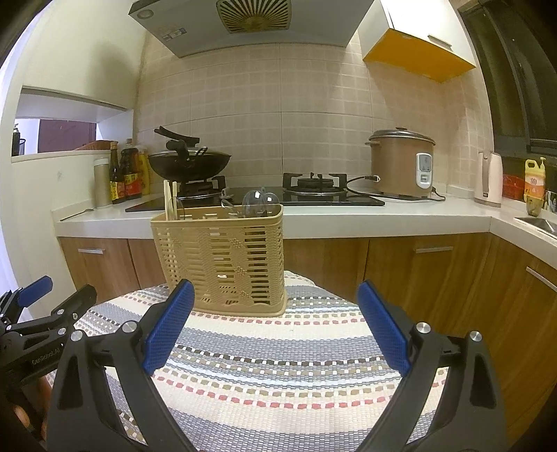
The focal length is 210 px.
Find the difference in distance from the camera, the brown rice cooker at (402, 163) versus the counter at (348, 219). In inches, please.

It's 8.4 inches farther away.

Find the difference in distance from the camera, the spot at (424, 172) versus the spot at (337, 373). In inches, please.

It's 16.4 inches farther away.

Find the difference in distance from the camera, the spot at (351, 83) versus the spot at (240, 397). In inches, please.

It's 26.9 inches farther away.

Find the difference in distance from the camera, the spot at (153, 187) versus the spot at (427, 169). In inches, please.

It's 15.7 inches farther away.

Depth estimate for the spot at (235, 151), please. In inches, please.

It's roughly 37.7 inches from the lens.

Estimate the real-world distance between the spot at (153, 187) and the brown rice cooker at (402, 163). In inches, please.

I'd say 45.5 inches.

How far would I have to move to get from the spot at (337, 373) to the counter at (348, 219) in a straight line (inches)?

approx 11.9 inches

